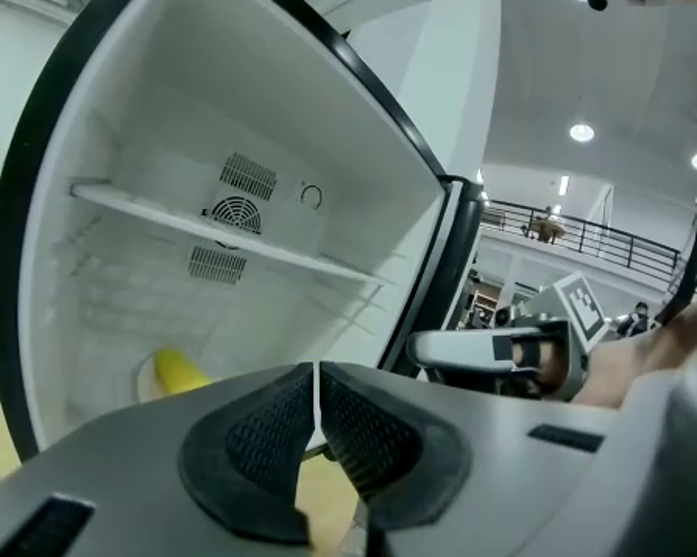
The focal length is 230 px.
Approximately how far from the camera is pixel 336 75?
0.146m

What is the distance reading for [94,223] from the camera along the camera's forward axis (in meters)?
0.182

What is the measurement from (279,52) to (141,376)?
1.371 ft

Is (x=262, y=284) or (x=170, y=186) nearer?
(x=170, y=186)

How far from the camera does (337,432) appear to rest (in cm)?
10.0

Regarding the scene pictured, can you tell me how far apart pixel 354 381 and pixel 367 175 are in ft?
1.058

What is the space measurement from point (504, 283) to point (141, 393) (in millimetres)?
6027

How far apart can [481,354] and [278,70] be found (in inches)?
11.02

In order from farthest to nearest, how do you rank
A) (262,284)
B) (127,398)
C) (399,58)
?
(399,58), (262,284), (127,398)

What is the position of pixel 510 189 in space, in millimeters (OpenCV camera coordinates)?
(4029, -2042, 5072)

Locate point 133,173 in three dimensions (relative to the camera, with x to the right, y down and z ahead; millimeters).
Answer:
(-261, -124, 199)

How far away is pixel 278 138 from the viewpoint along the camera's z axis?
30.6 cm

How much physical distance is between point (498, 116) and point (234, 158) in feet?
18.241

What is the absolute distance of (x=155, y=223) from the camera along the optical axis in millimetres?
244

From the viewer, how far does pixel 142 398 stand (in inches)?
8.77

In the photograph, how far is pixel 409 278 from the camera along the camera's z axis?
13.43 inches

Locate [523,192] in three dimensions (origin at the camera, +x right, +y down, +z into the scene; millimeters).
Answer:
(4261, -1918, 4909)

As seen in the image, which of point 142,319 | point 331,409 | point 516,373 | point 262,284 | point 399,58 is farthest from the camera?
point 399,58

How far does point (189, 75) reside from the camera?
15.5cm

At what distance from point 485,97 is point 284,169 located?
2.238ft

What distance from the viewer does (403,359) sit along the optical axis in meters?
0.348

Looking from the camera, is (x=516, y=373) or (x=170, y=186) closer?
(x=516, y=373)

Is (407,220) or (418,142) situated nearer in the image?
(418,142)
